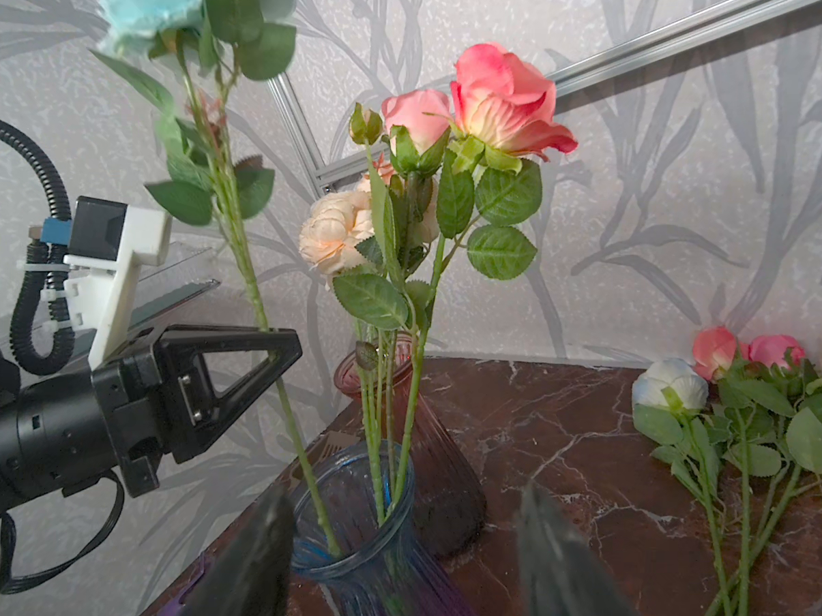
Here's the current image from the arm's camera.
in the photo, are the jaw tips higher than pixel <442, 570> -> Yes.
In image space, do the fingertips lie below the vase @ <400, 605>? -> No.
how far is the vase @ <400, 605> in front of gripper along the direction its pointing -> Estimated 10.7 centimeters.
